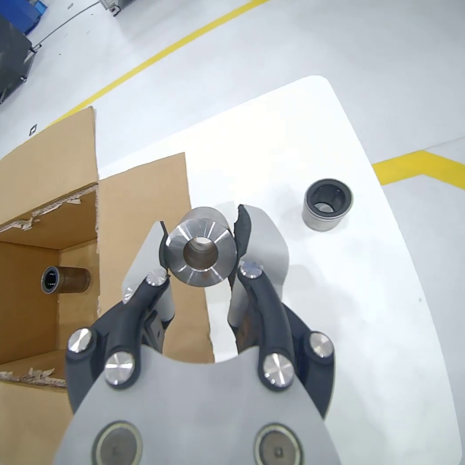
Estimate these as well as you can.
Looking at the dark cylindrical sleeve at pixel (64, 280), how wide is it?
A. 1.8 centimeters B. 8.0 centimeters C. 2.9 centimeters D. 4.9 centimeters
D. 4.9 centimeters

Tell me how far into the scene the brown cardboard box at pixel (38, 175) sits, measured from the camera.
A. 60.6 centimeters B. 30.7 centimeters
B. 30.7 centimeters

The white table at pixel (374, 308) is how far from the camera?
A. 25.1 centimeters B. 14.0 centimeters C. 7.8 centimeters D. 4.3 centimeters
A. 25.1 centimeters

